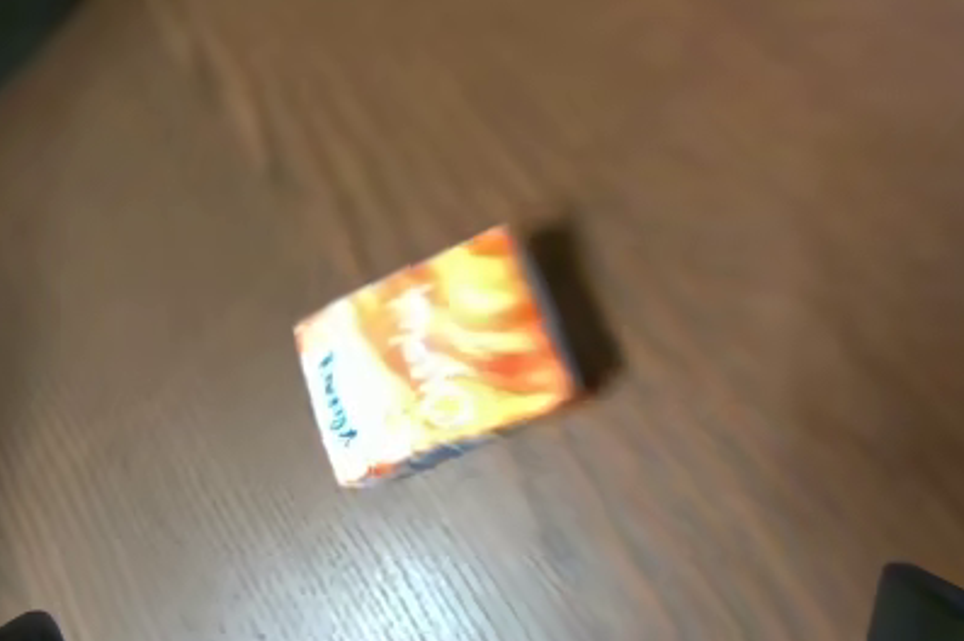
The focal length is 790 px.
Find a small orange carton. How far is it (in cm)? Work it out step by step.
Position in the image: (435, 360)
Edges: (317, 412), (548, 308)
Apparent size = sqrt((548 - 317)^2 + (412 - 308)^2) = 253 px
True size ≈ 7.1 cm
Depth = focal length * true size / apparent size = 790 * 7.1 / 253 = 22.2 cm
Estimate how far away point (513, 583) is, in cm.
22.4
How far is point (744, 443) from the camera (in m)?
0.21
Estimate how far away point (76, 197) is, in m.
0.31
